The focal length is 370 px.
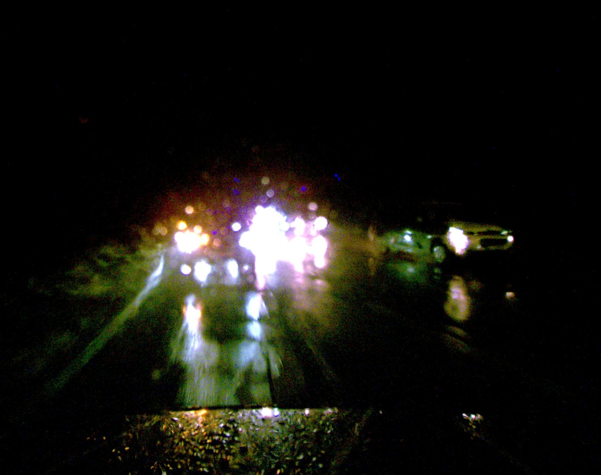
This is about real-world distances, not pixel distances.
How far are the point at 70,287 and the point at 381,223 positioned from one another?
987 cm

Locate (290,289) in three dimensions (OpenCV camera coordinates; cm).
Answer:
(-22, 109, 791)

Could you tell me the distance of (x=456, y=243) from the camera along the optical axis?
413 inches

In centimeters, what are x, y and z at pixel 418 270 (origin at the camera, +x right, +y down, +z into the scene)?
(314, 89, 1055)

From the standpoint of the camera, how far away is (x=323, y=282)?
8.58 meters

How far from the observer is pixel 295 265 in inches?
362

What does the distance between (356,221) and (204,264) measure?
55.7 m

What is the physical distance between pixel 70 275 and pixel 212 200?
3871 mm

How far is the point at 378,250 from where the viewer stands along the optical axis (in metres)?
13.6

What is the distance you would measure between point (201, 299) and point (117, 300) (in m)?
2.01

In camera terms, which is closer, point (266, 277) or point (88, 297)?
point (88, 297)

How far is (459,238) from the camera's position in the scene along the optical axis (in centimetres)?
1058

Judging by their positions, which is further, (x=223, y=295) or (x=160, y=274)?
(x=160, y=274)

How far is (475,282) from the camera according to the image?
1068cm

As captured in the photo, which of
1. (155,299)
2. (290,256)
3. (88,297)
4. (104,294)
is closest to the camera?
(88,297)

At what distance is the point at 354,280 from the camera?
8692mm

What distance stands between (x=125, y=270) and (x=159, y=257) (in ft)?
10.2

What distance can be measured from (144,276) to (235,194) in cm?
283

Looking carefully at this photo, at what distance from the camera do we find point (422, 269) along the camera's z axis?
1066 cm

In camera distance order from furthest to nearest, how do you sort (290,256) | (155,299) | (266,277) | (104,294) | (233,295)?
(290,256)
(266,277)
(233,295)
(155,299)
(104,294)

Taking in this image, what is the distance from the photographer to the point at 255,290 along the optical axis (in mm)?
7667

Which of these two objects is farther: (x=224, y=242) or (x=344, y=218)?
(x=344, y=218)

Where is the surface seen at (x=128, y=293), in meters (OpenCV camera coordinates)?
(-3.05, 1.01, 6.25)
